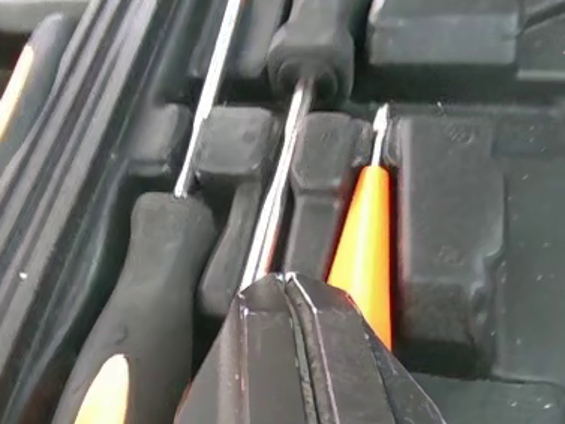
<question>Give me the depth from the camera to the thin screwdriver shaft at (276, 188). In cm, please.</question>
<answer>The thin screwdriver shaft at (276, 188) appears at a camera distance of 12.9 cm.</answer>
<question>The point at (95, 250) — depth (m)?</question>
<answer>Seen from the camera, the point at (95, 250) lies at a depth of 0.124 m.</answer>
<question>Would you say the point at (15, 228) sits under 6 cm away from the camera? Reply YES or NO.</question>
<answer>NO</answer>
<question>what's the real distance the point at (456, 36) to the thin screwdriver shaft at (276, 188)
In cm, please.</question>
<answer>The thin screwdriver shaft at (276, 188) lies at a distance from the point at (456, 36) of about 6.0 cm.</answer>
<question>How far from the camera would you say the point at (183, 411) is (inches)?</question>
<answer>The estimated depth of the point at (183, 411) from the camera is 2.6 in.</answer>
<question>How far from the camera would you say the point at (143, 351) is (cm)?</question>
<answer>Along the camera's viewing axis, the point at (143, 351) is 10.7 cm out.</answer>
